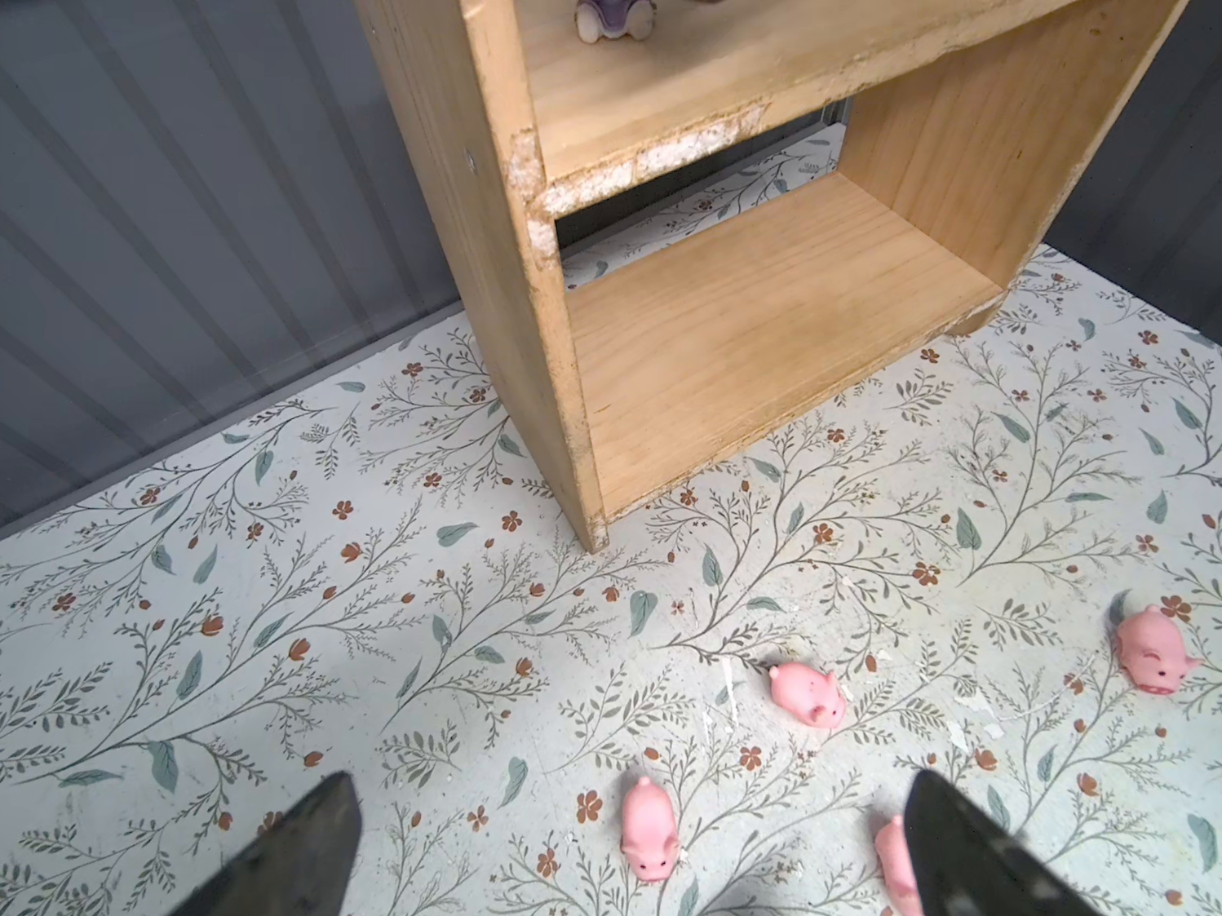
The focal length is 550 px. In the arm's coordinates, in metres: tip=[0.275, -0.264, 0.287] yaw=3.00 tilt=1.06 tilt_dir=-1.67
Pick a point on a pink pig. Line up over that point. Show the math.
Pink pig: pixel (648, 844)
Spot straight below the gripper: (657, 860)
Offset right in the image ≈ -0.004 m
Offset up in the image ≈ 0.007 m
Image right, in the arm's axes = (cos(yaw), sin(yaw)) = (cos(3.00), sin(3.00)) = (-0.990, 0.141)
Image up, in the arm's axes = (-sin(yaw), cos(yaw)) = (-0.141, -0.990)
Move = offset right × image right + offset up × image up = -0.004 × (-0.990, 0.141) + 0.007 × (-0.141, -0.990) = (0.003, -0.007) m
Target = tip + move = (0.275, -0.264) + (0.003, -0.007) = (0.278, -0.271) m
Distance to move = √(0.003² + (-0.007)²) = 0.008 m
Lined up to begin with (within 0.02 m)? 0.008 < 0.02, so yes
